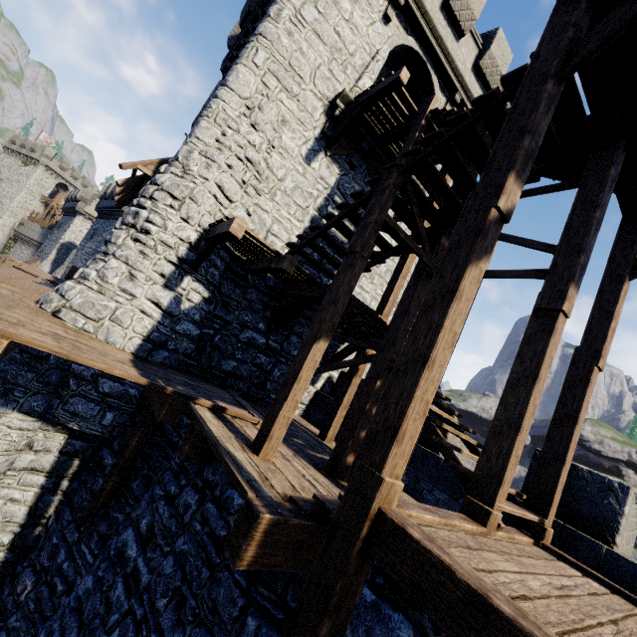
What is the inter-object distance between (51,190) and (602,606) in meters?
82.4

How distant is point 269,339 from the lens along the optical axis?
9438 mm

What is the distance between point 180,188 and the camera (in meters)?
7.57

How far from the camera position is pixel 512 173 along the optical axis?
295cm

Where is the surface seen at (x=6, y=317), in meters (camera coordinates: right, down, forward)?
(-4.90, -0.02, 5.00)

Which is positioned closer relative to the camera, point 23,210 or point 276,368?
point 276,368

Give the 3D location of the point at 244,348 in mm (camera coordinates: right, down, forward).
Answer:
(-2073, 849, 8906)

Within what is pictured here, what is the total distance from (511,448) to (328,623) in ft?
8.92

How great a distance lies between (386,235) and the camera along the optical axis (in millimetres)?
11945

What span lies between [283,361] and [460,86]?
12904 mm

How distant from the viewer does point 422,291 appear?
6.07 meters

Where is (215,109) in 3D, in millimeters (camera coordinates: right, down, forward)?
(-2661, -5386, 8227)

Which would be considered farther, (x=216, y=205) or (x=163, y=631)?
(x=216, y=205)

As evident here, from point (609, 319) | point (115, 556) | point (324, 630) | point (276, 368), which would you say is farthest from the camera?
point (276, 368)

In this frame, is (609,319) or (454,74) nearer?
(609,319)

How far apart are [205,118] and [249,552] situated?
9.22 meters

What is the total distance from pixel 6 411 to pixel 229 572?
17.3 feet

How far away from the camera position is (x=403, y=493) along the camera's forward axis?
6.82m

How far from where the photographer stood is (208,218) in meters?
7.85

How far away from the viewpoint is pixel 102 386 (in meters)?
6.60

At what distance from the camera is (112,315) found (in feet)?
22.4

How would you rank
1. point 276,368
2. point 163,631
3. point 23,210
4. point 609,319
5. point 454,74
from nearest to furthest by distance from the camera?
point 163,631, point 609,319, point 276,368, point 454,74, point 23,210

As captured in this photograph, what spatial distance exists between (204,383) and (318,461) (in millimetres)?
3362
